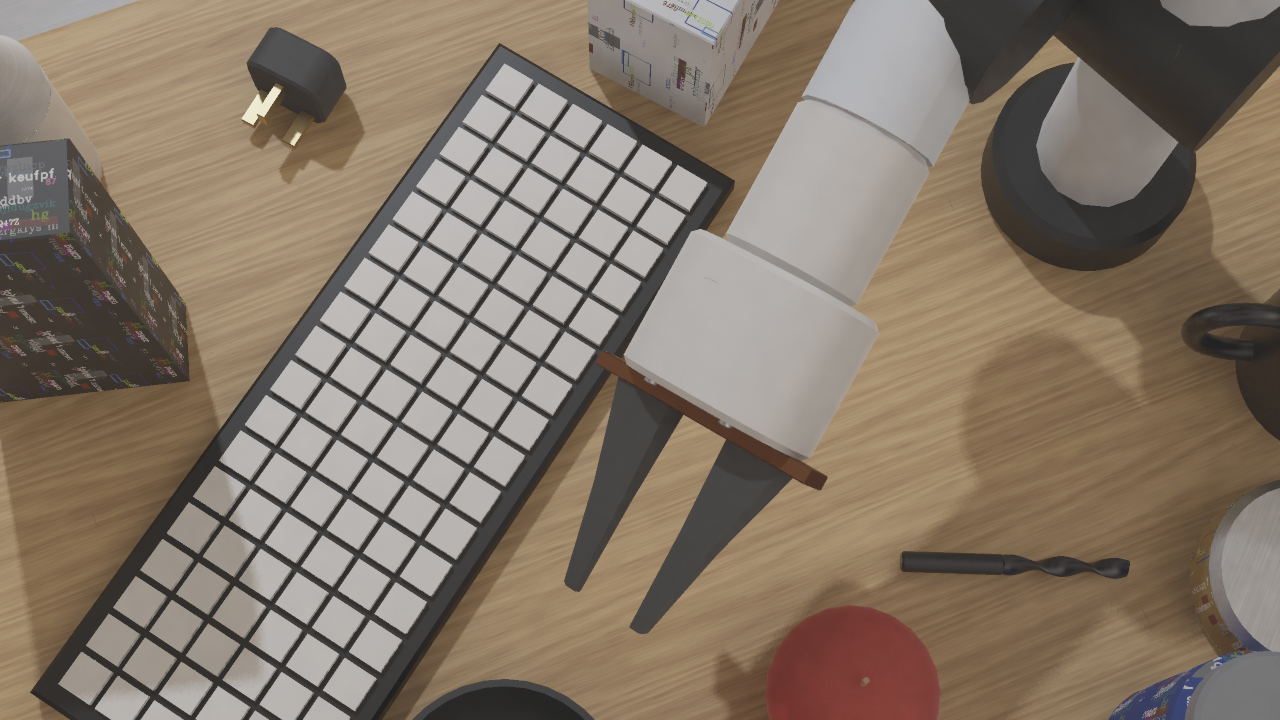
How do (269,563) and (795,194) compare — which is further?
(269,563)

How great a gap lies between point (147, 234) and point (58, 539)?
145 mm

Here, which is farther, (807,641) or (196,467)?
(196,467)

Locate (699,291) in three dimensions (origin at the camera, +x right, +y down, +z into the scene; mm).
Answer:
(21, -24, 647)

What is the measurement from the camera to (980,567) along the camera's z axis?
2.595 feet

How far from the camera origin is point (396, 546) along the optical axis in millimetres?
782

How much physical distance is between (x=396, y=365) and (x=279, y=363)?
52mm

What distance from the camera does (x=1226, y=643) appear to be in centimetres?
77.5

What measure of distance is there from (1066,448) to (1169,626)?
89 millimetres

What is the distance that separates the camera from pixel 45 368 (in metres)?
0.777

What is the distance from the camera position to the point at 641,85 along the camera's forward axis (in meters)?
0.852

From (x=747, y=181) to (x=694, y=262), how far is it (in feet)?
0.677

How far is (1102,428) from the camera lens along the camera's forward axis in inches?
32.24

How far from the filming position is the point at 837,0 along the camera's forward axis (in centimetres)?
87.9

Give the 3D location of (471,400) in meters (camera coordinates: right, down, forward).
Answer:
(-0.074, 0.018, 0.801)

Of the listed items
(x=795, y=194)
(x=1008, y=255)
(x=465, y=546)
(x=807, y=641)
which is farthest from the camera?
(x=1008, y=255)

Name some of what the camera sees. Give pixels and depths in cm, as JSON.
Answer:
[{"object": "keyboard", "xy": [397, 419], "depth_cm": 80.1}, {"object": "plug", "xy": [293, 82], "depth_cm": 82.1}]

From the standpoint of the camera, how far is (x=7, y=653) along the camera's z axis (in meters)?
0.783
